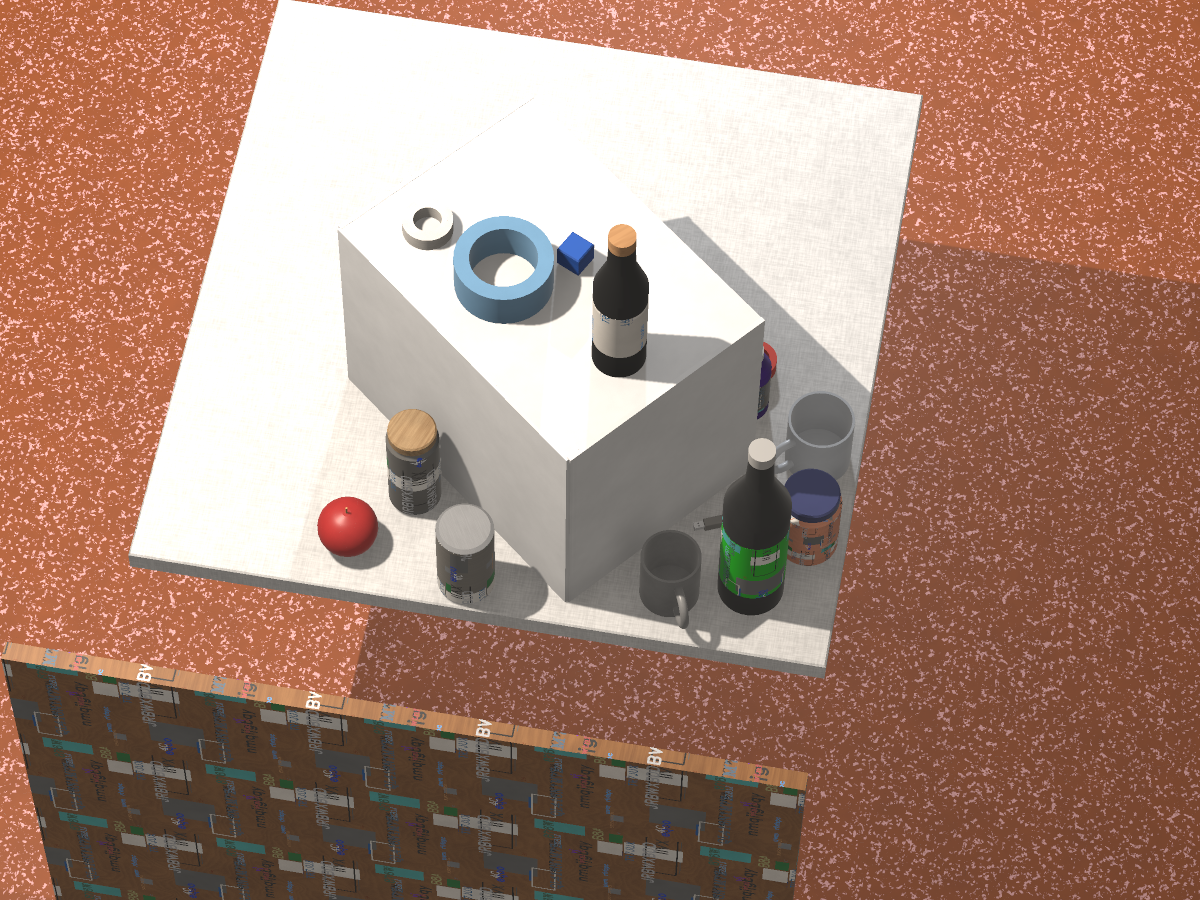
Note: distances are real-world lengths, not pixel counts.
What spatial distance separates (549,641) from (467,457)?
82.5 centimetres

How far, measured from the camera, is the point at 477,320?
15.339 feet

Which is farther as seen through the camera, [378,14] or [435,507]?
[378,14]

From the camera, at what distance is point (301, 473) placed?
4.935m

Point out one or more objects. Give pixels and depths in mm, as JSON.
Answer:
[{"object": "can", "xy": [465, 553], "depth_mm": 4745}]

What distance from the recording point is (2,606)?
18.474 ft

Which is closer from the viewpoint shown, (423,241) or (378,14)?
(423,241)

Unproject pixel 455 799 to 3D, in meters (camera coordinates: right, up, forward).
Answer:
(-0.150, -0.363, 4.424)

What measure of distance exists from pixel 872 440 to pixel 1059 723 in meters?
0.488

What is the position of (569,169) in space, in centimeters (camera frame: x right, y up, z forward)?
(-3.4, 31.5, 478.1)

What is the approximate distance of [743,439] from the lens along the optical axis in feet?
15.982

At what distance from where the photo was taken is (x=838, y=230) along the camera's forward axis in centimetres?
512.0

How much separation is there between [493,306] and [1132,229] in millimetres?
1583

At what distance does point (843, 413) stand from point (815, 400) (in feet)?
0.117

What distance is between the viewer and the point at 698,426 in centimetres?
475.6

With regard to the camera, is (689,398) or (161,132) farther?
(161,132)

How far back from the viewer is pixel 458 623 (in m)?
5.626

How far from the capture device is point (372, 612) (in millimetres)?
5633
